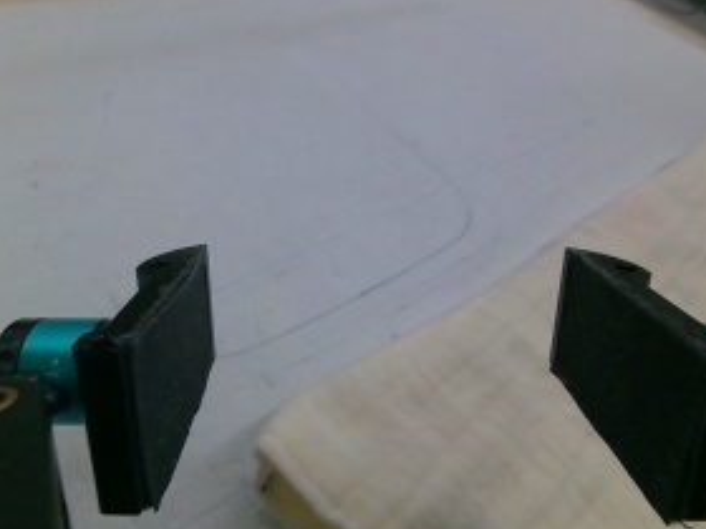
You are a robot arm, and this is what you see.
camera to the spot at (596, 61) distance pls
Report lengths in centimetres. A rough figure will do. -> Approximately 37 cm
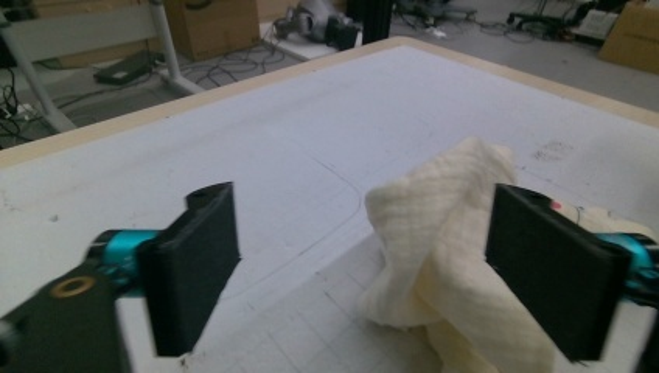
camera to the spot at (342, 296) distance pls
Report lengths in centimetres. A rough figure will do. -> Approximately 20 cm
